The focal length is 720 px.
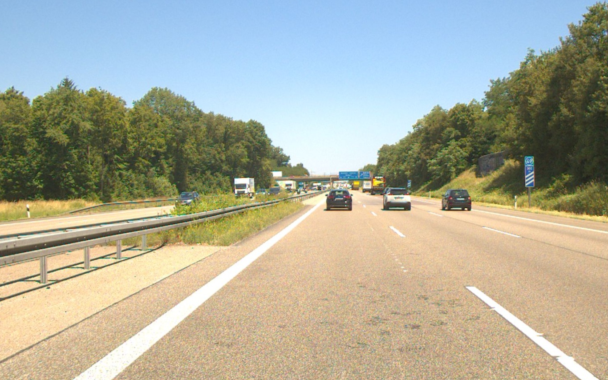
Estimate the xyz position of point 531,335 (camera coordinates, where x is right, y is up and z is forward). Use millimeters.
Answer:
(2336, -1427, 7257)

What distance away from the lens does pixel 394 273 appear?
12.8 m

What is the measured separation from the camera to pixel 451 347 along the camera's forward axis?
267 inches

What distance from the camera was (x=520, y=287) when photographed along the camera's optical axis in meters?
11.0

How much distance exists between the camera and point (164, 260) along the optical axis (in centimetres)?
1524

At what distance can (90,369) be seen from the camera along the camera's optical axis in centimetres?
609

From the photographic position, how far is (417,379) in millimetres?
5693

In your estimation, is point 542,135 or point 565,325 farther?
point 542,135

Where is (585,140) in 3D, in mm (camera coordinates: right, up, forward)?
(19809, 3276, 49174)

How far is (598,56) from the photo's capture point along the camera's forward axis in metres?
58.6

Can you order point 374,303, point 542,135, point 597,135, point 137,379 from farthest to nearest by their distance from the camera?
point 542,135 → point 597,135 → point 374,303 → point 137,379

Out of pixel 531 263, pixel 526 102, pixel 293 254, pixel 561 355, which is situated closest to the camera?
pixel 561 355

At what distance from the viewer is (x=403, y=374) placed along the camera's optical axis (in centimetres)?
581

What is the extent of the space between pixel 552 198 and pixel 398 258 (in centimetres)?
3580

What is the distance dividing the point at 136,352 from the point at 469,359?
3.04 metres

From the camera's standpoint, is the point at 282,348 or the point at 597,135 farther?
the point at 597,135

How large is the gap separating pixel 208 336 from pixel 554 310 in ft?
14.3

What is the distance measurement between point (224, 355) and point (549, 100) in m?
61.8

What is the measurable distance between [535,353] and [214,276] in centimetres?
692

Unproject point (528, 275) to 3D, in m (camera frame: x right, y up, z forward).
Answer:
(3.97, -1.45, 12.49)

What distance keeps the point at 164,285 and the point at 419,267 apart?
5.05 metres

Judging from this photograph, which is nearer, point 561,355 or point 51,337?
point 561,355

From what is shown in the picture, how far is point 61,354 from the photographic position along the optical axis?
22.2 feet
